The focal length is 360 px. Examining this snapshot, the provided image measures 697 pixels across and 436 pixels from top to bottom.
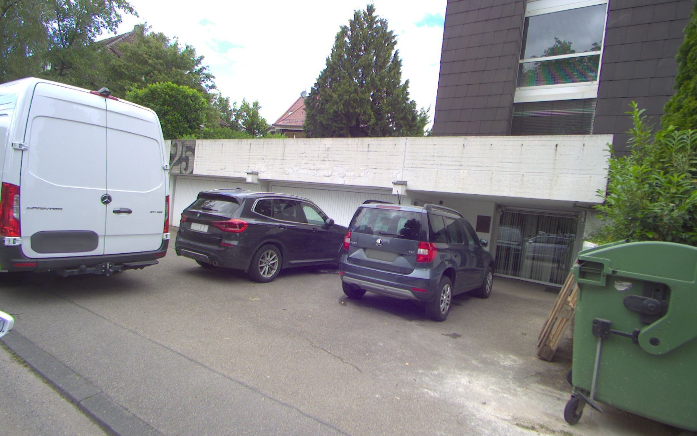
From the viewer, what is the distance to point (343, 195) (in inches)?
433

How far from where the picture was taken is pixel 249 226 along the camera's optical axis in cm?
628

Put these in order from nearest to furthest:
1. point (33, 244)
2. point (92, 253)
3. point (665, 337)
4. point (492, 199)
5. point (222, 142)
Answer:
point (665, 337)
point (33, 244)
point (92, 253)
point (492, 199)
point (222, 142)

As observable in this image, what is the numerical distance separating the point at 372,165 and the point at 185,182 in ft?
30.1

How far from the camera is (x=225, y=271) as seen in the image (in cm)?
738

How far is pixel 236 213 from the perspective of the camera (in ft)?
20.5

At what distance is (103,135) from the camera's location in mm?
4664

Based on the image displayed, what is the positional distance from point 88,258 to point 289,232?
10.7 feet

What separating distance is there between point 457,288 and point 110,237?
5178 millimetres

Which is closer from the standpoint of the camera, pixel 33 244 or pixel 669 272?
pixel 669 272

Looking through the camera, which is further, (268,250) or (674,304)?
(268,250)

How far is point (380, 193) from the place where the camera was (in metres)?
10.4

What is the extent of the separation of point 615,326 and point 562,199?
5649mm

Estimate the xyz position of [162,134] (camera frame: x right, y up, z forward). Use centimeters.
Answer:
(-282, 135, 540)

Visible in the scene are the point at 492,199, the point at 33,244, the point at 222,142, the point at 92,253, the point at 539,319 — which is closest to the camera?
the point at 33,244

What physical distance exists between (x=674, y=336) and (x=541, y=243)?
8.72 m

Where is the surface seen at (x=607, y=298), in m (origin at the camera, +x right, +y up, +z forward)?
(1.91, -0.51, 2.66)

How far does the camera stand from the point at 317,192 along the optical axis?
1152 centimetres

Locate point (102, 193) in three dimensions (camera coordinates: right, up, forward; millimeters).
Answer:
(-3220, 434, 4660)

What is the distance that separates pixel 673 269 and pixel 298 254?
600cm

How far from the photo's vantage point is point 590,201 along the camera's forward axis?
727 centimetres

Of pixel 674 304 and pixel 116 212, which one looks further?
pixel 116 212

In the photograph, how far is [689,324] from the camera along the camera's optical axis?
7.64 ft
